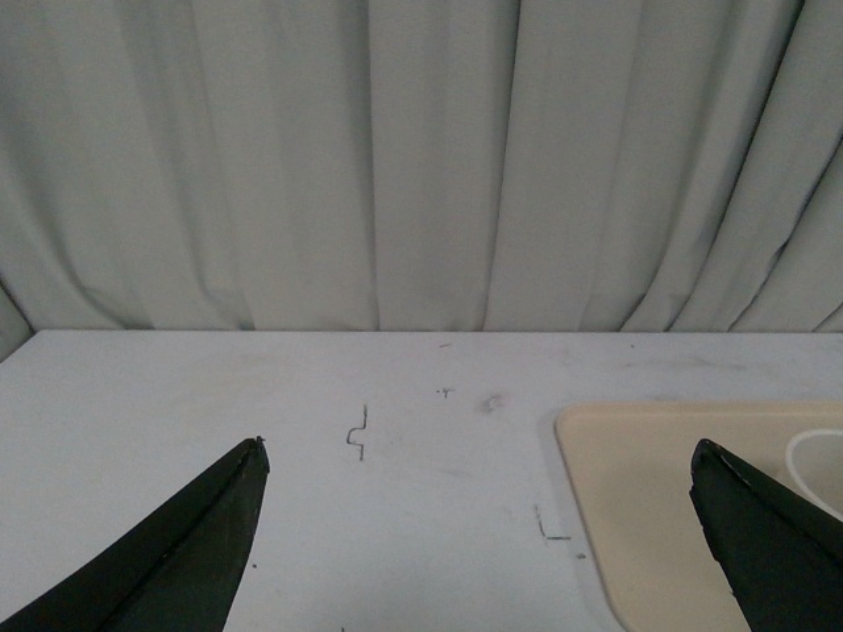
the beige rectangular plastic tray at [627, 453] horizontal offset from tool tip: Right 16.8 centimetres.
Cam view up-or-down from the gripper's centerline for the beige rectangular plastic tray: Down.
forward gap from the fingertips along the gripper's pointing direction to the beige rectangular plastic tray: 25.4 centimetres.
